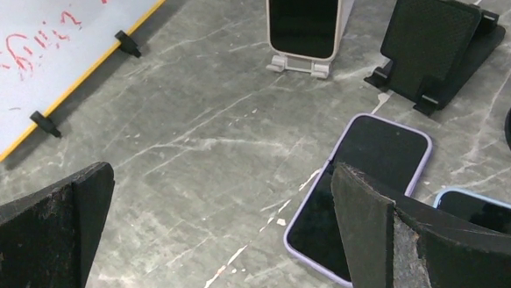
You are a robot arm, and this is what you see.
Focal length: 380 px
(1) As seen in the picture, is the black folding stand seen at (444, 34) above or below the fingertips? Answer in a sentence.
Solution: In the picture, the black folding stand seen at (444, 34) is above the fingertips.
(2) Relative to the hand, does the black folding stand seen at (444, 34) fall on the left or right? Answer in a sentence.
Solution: The black folding stand seen at (444, 34) lies to the gripper's right.
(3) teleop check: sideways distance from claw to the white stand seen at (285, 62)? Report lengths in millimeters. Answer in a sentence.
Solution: The left/right displacement of the white stand seen at (285, 62) relative to the tool tip is 59mm to the right.
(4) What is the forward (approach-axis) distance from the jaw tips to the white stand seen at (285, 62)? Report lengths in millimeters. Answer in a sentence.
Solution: Ignoring sideways offset, the white stand seen at (285, 62) is ahead of the fingertips along the tool axis by 246mm.
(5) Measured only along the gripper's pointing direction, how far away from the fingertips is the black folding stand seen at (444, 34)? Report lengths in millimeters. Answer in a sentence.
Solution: Along the tool axis, the black folding stand seen at (444, 34) sits beyond the tool tip by 177mm.
